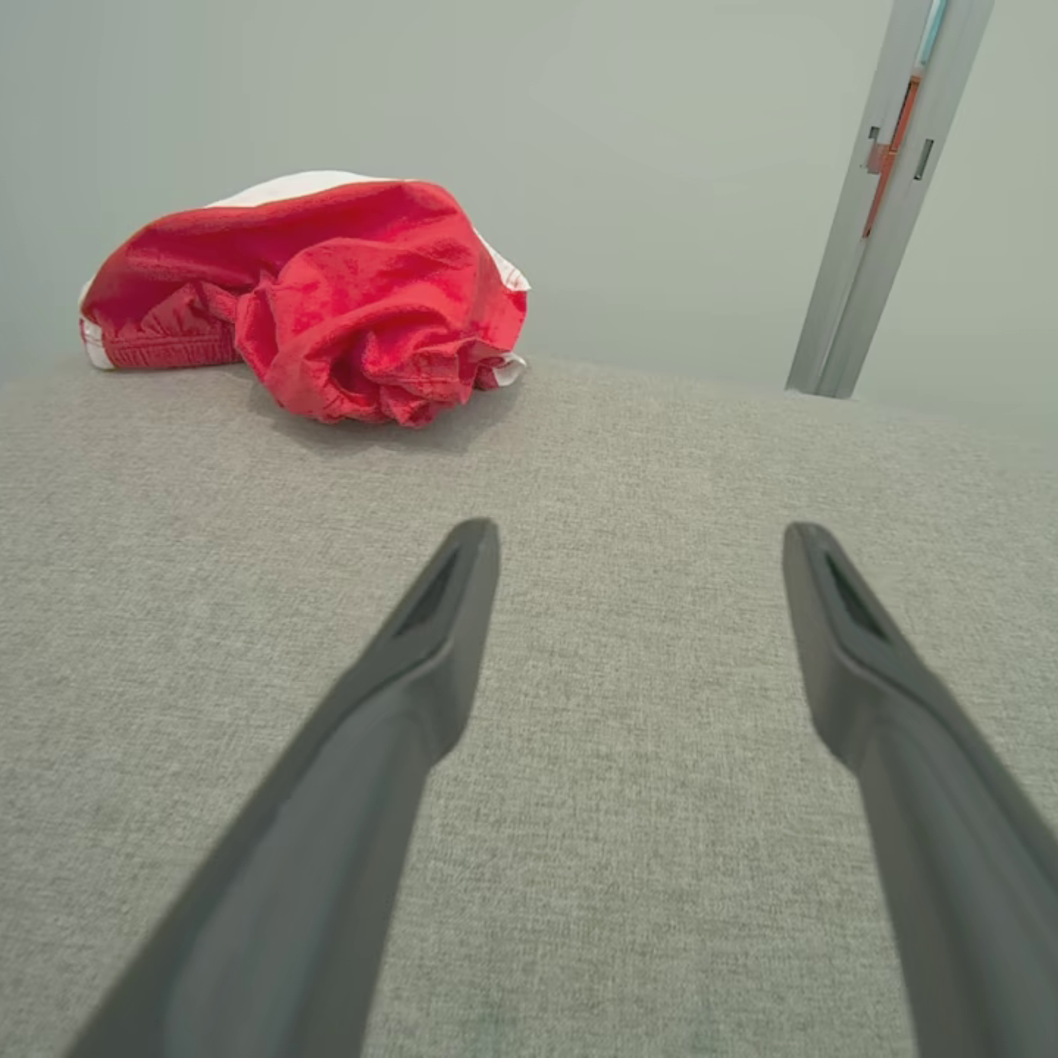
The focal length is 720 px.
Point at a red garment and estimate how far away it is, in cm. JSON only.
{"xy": [341, 284], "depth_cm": 33.8}
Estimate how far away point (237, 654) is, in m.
0.229
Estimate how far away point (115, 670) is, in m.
0.219
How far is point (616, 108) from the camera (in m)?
0.634
